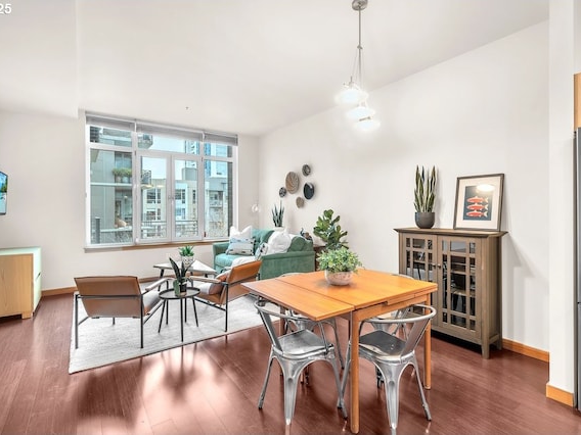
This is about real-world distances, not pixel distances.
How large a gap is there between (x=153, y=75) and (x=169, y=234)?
3182 mm

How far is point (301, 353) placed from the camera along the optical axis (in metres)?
1.94

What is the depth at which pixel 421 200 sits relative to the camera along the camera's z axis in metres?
3.59

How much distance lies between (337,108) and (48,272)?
5.29m

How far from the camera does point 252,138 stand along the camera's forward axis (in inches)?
276

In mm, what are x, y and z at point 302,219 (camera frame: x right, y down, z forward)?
(220, 27, 5788)

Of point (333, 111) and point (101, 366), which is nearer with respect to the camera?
point (101, 366)

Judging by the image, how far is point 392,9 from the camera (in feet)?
8.47

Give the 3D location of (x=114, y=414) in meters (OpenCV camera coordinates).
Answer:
(-1.18, 1.31, 2.07)

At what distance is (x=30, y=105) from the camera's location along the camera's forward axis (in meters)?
4.39

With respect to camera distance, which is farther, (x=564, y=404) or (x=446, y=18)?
(x=446, y=18)

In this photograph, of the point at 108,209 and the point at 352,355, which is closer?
the point at 352,355

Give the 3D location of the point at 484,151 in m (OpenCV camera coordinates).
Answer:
(1.99, -0.68, 3.17)

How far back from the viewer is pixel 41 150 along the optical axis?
491cm

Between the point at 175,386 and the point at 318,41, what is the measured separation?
131 inches

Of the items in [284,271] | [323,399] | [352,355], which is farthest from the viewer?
[284,271]

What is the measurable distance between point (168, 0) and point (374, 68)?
2.32 metres

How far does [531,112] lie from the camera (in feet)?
9.34

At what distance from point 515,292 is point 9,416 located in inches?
163

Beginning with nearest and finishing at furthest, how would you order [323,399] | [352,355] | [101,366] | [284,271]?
1. [352,355]
2. [323,399]
3. [101,366]
4. [284,271]

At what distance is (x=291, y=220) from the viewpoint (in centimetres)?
606

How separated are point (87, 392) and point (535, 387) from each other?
3372mm

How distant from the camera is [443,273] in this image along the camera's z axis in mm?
3108
